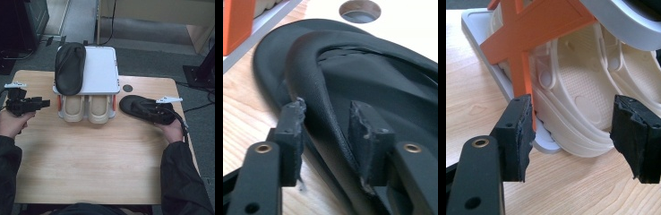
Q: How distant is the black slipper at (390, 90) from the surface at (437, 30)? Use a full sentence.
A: The distance from the surface at (437, 30) to the black slipper at (390, 90) is 10 cm.
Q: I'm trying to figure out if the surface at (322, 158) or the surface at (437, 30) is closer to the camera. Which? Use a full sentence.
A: Of the surface at (437, 30) and the surface at (322, 158), the one nearer the lens is the surface at (322, 158).
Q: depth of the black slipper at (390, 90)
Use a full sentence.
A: The black slipper at (390, 90) sits 17 cm from the camera.
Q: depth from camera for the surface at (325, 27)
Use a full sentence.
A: From the lens, the surface at (325, 27) is about 21 cm away.
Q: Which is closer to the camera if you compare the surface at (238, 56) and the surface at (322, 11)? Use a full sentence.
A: In the depth comparison of the surface at (238, 56) and the surface at (322, 11), the closer one is the surface at (238, 56).
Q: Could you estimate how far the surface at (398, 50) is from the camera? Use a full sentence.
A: In camera coordinates, the surface at (398, 50) has a depth of 17 cm.
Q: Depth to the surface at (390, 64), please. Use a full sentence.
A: Judging by eye, the surface at (390, 64) is 18 cm from the camera.
